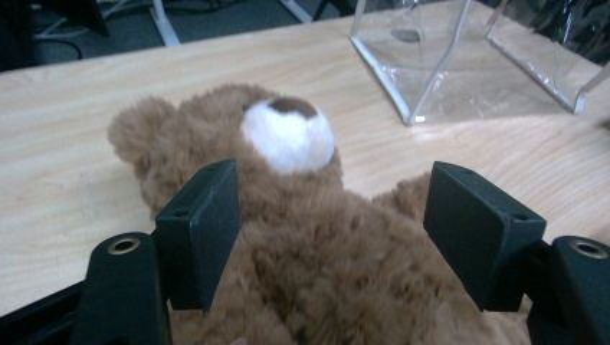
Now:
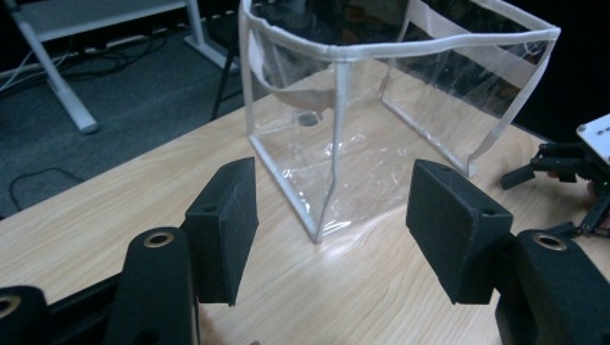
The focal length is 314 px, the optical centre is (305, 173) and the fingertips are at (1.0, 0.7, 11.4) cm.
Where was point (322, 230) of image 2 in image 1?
[414, 118]
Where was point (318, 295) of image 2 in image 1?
[404, 162]
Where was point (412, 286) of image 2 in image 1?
[503, 175]
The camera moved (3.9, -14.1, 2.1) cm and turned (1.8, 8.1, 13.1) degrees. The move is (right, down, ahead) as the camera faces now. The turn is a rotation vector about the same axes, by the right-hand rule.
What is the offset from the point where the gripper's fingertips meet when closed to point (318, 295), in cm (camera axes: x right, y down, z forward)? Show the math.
Same point in image 1: (404, 162)
Lens distortion: small
Corrected for the turn = (404, 162) rotated by (-1.8, -8.1, -13.1) degrees = (353, 156)
Shift in y = 156 - 295 = -139 px
Pixels from centre = 156 - 173 = -17 px
Depth = (focal length · move down - pixels from centre · move ahead) / shift = (314 · (-14.1) - (-17) · 2.1) / (-139) = (-4427.4 - (-35.7)) / (-139) = -4391.7 / (-139) = 31.6 cm
Right of the camera ≈ 1.4 cm
Down from the camera ≈ 12.4 cm
From the fingertips = (right, down, depth) - fingertips = (1.4, 12.4, 31.6) - (1.0, 0.7, 11.4) = (0.4, 11.7, 20.2) cm
Would closing now pinch that exact spot? no
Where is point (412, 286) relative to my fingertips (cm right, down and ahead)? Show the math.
Same point in image 1: (503, 175)
Lens distortion: small
Corrected for the turn = (503, 175) rotated by (-1.8, -8.1, -13.1) degrees = (443, 147)
Shift in y = 147 - 286 = -139 px
Pixels from centre = 147 - 173 = -26 px
Depth = (focal length · move down - pixels from centre · move ahead) / shift = (314 · (-14.1) - (-26) · 2.1) / (-139) = (-4427.4 - (-54.6)) / (-139) = -4372.8 / (-139) = 31.5 cm
Right of the camera ≈ 10.8 cm
Down from the camera ≈ 11.5 cm
From the fingertips = (right, down, depth) - fingertips = (10.8, 11.5, 31.5) - (1.0, 0.7, 11.4) = (9.8, 10.8, 20.1) cm
Would closing now pinch that exact spot? no
